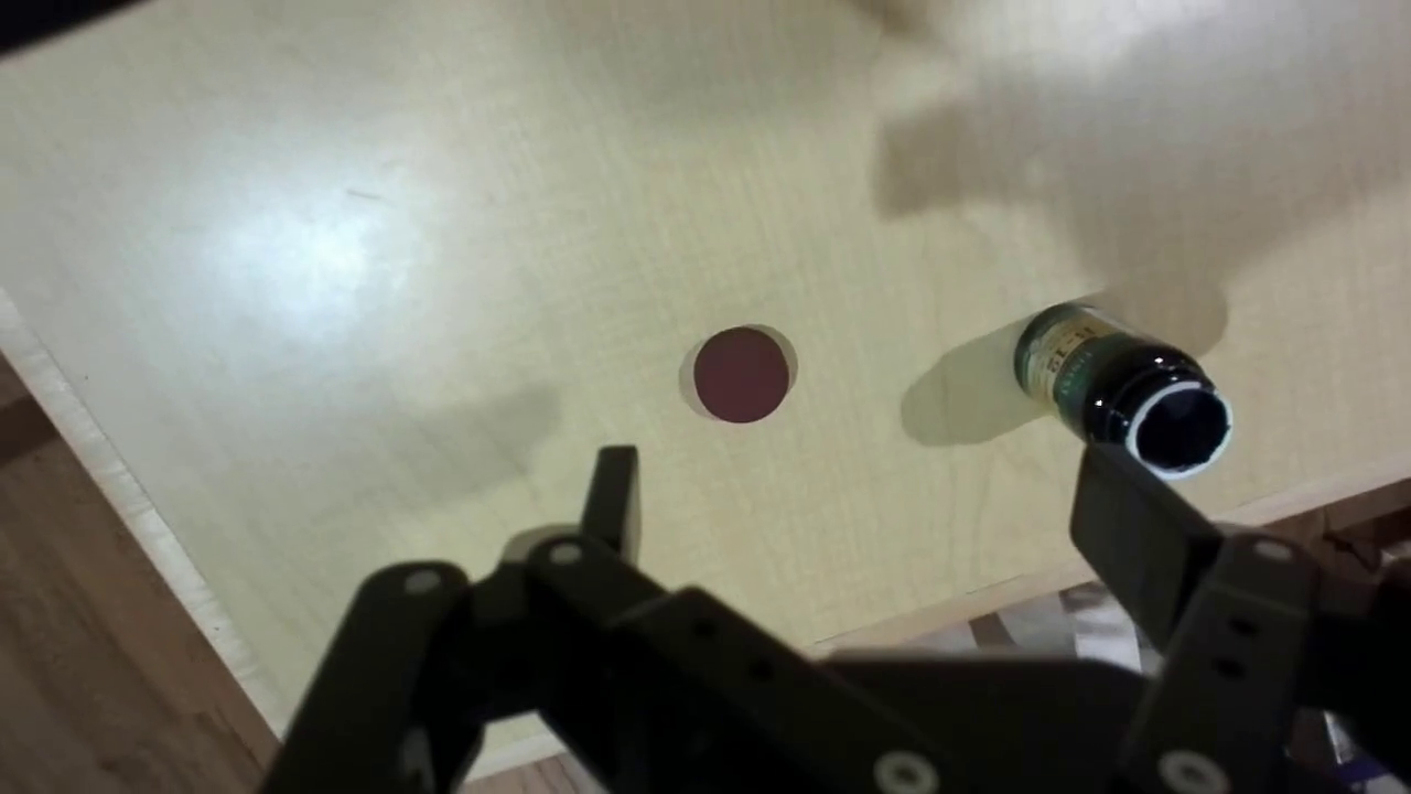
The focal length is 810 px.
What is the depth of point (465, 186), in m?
0.316
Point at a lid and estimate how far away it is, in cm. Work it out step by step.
Location: (742, 375)
Edges: (692, 374), (792, 374)
Apparent size = 792 - 692 = 100 px
Actual size: about 4.3 cm
Distance = focal length * actual size / apparent size = 810 * 4.3 / 100 = 34.8 cm
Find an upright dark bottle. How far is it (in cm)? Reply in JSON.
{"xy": [1086, 363], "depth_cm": 30.1}
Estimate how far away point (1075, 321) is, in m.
0.325
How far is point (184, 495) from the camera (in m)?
0.355
